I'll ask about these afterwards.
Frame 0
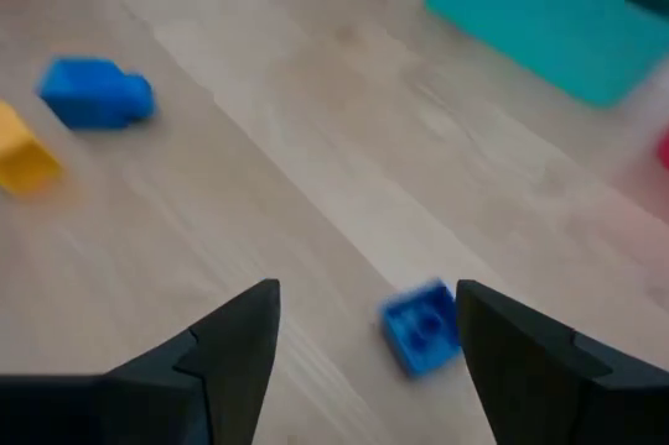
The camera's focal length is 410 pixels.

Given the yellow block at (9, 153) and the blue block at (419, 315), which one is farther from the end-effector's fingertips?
The yellow block
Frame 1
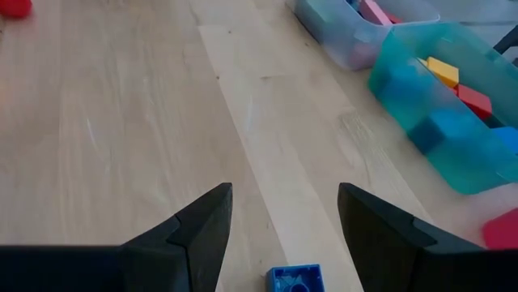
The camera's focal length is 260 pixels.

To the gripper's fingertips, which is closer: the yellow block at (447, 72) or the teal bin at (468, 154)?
The teal bin
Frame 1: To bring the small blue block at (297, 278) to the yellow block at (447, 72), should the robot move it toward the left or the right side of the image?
Right
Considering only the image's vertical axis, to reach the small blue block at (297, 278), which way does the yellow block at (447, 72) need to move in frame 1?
Down
